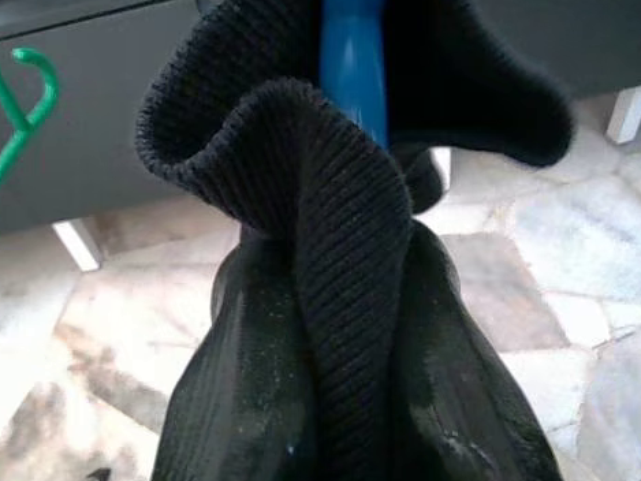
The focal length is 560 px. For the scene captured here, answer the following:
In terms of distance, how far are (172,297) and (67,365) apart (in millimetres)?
220

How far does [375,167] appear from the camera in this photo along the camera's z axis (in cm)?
6.2

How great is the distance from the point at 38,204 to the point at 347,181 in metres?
0.943

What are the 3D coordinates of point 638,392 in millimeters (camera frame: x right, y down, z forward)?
(454, 218, 809)

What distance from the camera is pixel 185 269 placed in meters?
1.075

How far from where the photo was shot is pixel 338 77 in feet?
0.246

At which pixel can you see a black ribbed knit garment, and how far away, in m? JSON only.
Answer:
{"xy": [339, 350], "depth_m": 0.061}

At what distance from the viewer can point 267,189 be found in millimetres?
72

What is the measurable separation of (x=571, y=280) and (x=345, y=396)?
970 millimetres

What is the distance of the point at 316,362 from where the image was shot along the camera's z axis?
0.204 ft

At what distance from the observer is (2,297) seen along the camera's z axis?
1096 millimetres

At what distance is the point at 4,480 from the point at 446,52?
39.56 inches

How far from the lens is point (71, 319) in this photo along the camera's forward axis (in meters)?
1.033

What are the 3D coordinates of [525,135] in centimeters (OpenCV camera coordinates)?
(3.1, -1.6, 8.4)

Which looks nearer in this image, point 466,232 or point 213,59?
point 213,59

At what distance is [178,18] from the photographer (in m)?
0.689

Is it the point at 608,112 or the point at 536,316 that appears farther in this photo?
the point at 608,112

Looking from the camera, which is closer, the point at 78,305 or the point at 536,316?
the point at 536,316
